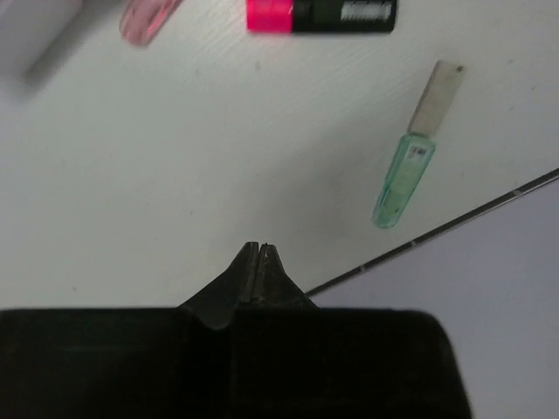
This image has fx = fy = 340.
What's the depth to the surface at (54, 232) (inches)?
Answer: roughly 13.5 inches
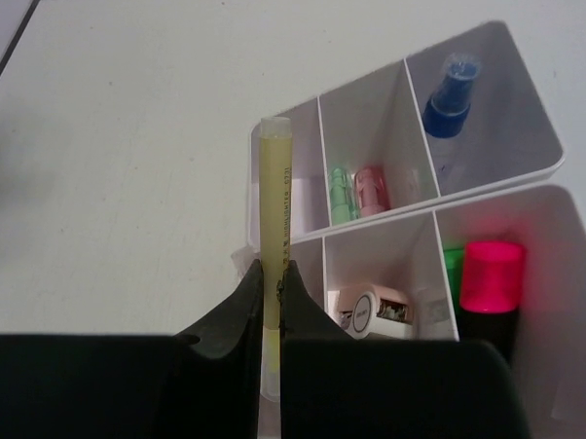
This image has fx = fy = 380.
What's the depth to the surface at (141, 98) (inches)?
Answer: roughly 15.1 inches
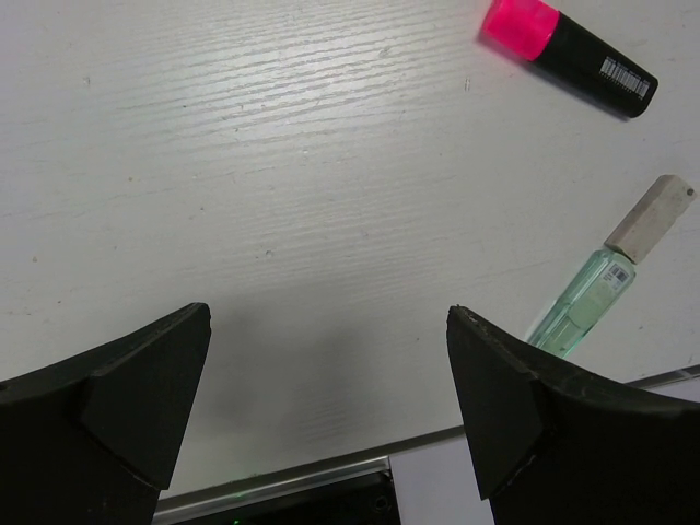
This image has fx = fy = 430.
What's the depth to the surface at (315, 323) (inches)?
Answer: roughly 9.8 inches
